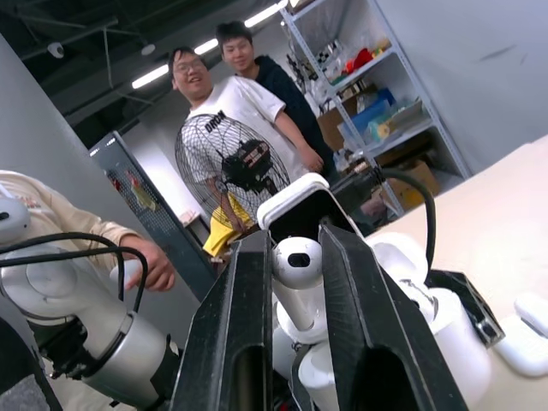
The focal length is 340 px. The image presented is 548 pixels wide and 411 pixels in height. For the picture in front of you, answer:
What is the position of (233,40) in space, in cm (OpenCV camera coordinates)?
(-15.0, -67.0, 137.1)

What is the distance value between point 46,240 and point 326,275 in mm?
246

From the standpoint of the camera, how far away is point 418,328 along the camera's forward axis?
0.062m

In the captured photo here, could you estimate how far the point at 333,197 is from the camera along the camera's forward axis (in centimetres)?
17.4

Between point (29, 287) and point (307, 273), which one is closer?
point (307, 273)

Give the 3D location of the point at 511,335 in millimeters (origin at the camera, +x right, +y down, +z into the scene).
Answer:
(195, 106, 270)

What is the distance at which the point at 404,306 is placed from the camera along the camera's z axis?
65mm

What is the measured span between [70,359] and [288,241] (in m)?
0.226

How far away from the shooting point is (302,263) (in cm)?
9.6

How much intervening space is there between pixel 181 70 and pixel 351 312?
1312 mm

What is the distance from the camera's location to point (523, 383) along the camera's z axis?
0.237 meters

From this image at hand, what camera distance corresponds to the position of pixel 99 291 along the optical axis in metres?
0.266

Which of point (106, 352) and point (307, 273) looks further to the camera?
point (106, 352)

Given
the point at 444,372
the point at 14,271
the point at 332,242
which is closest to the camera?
the point at 444,372

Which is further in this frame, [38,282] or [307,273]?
[38,282]

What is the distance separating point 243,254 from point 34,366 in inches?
7.51

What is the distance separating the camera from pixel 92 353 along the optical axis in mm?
250

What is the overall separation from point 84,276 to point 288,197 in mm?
183

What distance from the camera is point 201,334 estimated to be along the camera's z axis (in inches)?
2.44

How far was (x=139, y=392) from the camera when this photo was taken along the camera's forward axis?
26.9cm

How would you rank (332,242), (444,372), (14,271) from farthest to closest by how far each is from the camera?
(14,271)
(332,242)
(444,372)

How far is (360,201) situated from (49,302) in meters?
0.217

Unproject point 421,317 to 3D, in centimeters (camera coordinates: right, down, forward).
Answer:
(2.9, 2.2, 6.4)
